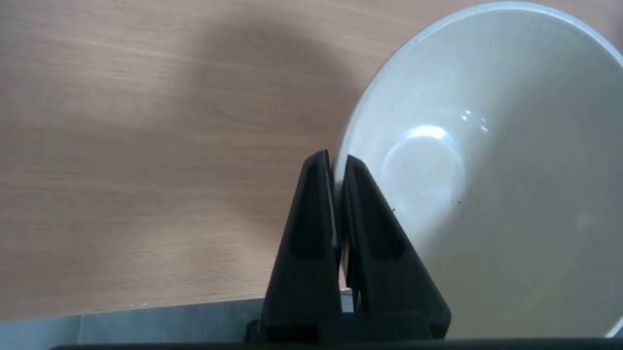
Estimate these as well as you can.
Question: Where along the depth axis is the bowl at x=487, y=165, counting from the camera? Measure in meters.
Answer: 0.176m.

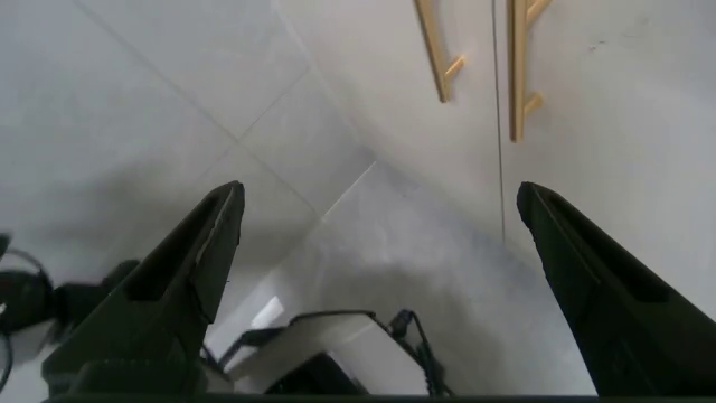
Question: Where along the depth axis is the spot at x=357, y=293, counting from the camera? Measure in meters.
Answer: 0.935m.

